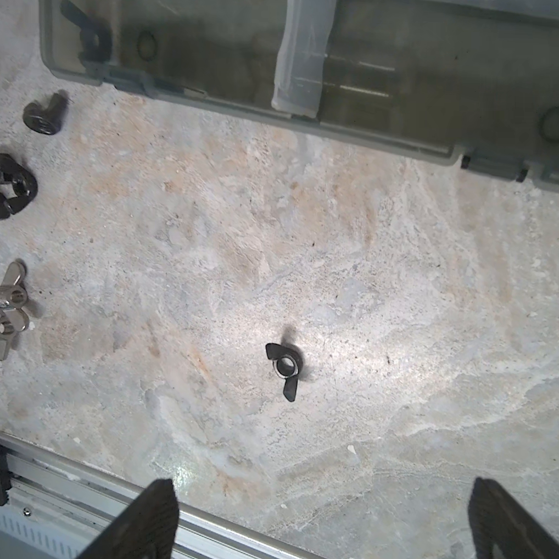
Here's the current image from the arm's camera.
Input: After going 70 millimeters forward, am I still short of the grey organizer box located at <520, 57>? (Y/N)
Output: Y
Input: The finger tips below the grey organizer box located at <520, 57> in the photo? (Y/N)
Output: Y.
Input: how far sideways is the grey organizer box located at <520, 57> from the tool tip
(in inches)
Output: The arm's lateral step to align the jaws with the grey organizer box located at <520, 57> is 3.8 inches to the right.
